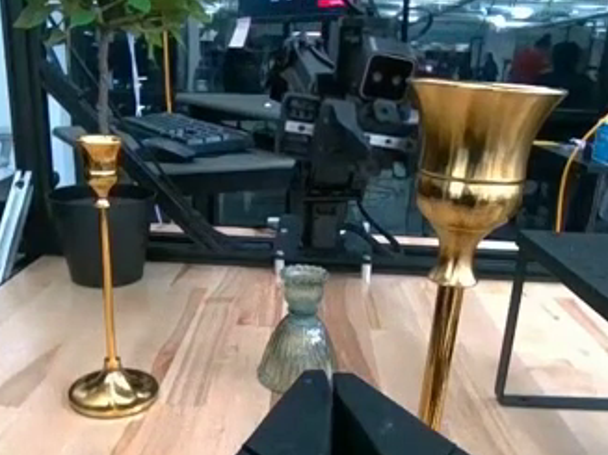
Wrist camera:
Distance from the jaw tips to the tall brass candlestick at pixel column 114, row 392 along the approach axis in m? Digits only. 0.298
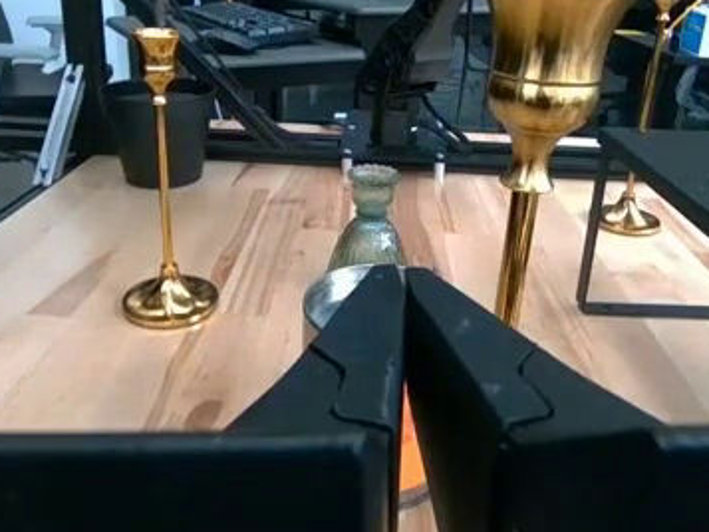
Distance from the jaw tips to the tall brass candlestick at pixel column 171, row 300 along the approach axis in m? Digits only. 0.297
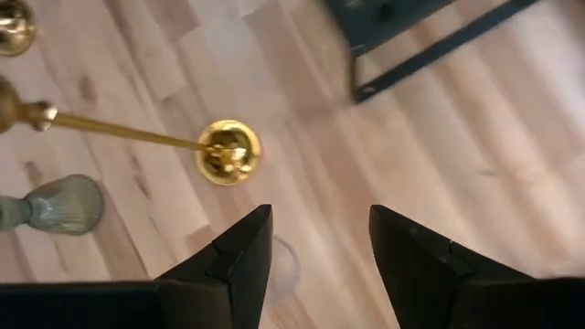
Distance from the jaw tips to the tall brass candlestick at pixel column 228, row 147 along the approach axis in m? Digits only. 0.195
